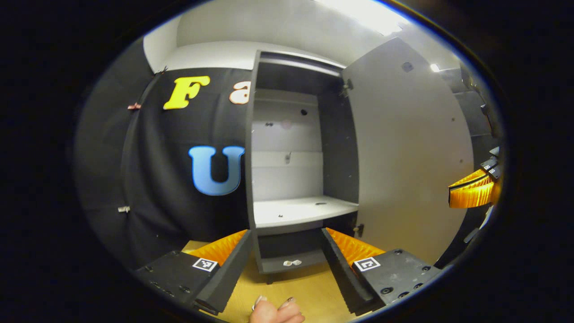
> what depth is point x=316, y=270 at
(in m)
roughly 0.442 metres
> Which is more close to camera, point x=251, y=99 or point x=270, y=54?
point x=251, y=99
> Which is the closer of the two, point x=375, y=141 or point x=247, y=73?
point x=375, y=141
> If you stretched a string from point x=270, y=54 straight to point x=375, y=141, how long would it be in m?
roughly 0.513 metres
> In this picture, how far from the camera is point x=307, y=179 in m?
roughly 0.693 metres
